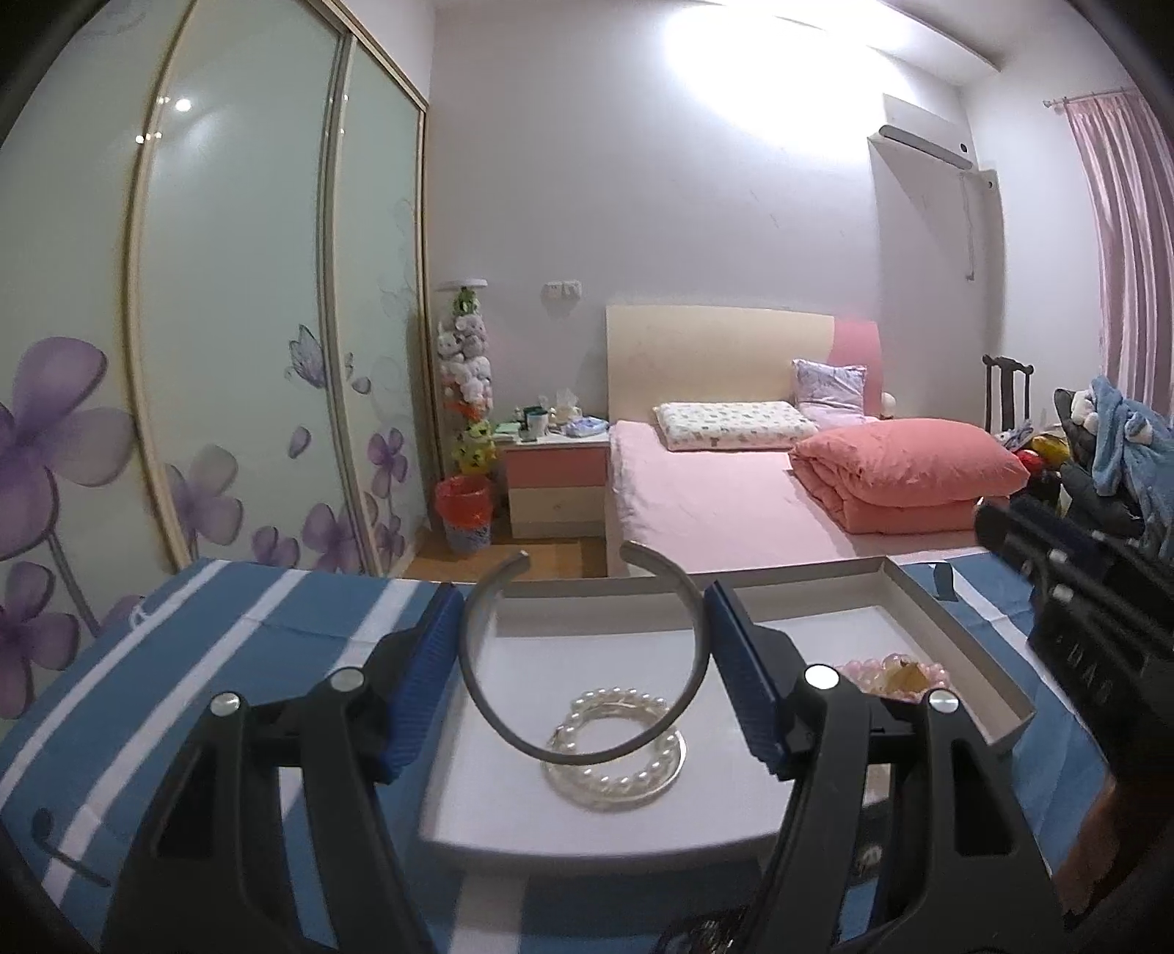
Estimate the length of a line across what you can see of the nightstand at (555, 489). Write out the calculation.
Real size ~ 45.6 cm
Edges: (553, 433), (557, 536)
Size in the image = sqrt((557 - 553)**2 + (536 - 433)**2) = 103 px
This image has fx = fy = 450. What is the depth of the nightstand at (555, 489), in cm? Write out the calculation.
Distance from the camera = focal length * real size / size in the image = 450 * 45.6 / 103 = 199.2 cm
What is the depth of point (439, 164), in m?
1.782
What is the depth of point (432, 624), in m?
0.094
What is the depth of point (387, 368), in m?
1.654
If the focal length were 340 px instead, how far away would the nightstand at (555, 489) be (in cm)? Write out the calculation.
Distance from the camera = focal length * real size / size in the image = 340 * 45.6 / 103 = 150.5 cm
